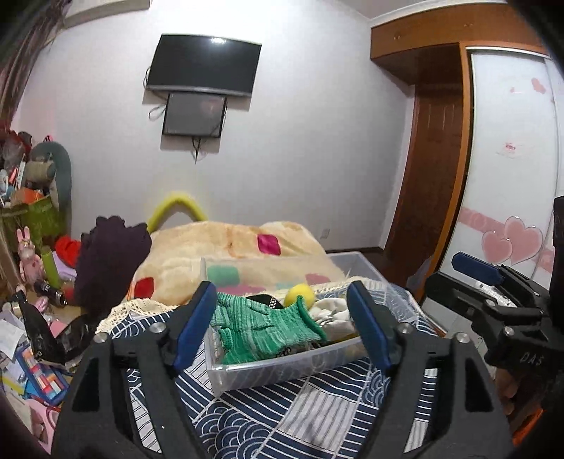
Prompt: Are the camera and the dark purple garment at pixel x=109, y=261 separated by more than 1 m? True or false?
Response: false

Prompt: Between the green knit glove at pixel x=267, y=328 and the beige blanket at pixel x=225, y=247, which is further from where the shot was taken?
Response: the beige blanket

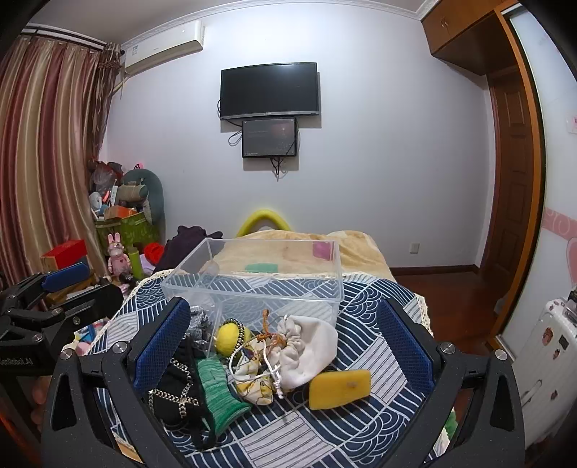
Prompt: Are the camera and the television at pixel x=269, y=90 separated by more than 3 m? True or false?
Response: false

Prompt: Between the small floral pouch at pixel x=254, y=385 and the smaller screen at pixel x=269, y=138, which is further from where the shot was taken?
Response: the smaller screen

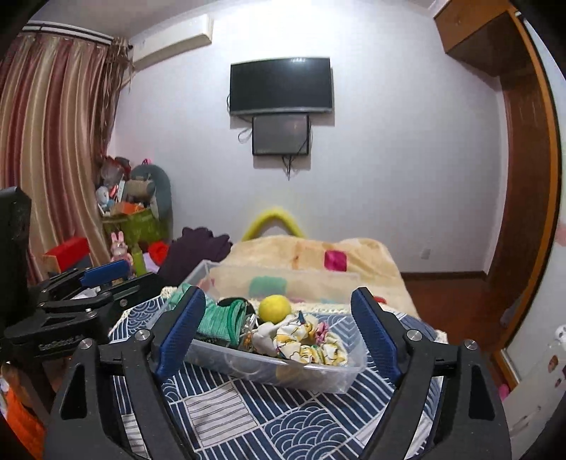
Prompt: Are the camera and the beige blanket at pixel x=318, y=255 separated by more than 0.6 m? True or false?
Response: true

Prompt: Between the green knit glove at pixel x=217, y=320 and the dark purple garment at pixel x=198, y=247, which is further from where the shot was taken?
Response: the dark purple garment

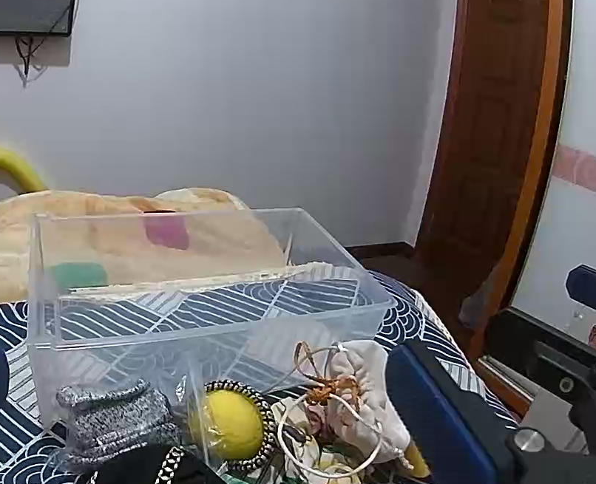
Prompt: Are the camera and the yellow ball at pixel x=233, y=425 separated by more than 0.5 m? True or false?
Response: false

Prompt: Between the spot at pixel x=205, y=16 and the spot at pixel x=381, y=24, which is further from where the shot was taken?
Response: the spot at pixel x=381, y=24

